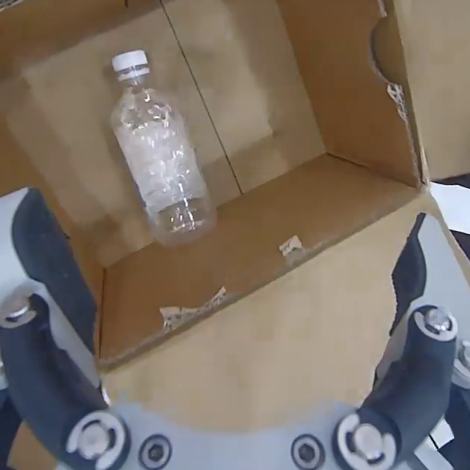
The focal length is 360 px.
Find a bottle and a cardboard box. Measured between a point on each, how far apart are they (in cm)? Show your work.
Bottle: at (147, 125), depth ≈ 32.2 cm
Cardboard box: at (331, 23), depth ≈ 30.0 cm
Difference in the image plane ≈ 17.9 cm
Depth difference = 32.2 − 30.0 = 2.2 cm
Total distance = √(difference in the image plane² + depth difference²) = √(17.9² + 2.2²) = 18.0 cm
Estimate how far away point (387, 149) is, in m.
0.313
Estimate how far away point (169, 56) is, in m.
0.353
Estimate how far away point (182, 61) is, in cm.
35.8
